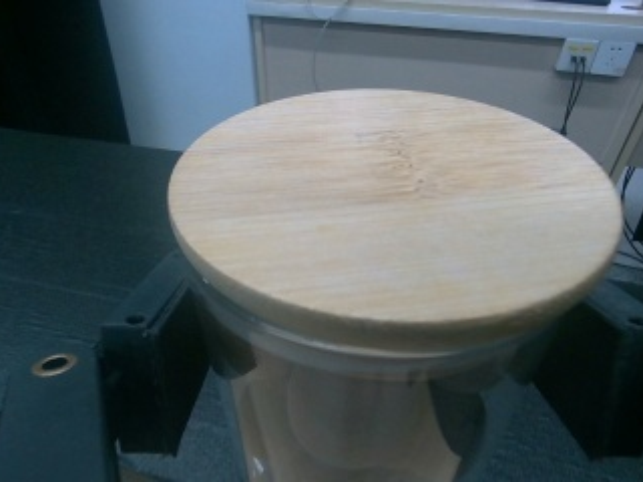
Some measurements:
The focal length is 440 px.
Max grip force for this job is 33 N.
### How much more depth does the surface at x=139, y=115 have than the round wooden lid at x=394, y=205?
The surface at x=139, y=115 is farther from the camera than the round wooden lid at x=394, y=205 by 162.7 cm.

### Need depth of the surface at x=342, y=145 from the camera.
The surface at x=342, y=145 has a depth from the camera of 8.3 cm.

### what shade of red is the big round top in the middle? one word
Tan

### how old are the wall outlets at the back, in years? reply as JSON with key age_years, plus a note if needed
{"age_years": null, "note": "can't tell from the photo"}

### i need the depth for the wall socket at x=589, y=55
The depth of the wall socket at x=589, y=55 is 121.0 cm.

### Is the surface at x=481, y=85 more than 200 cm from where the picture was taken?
nope

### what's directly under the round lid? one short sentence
A clear jar is directly under the round lid.

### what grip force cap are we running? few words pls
33 N max

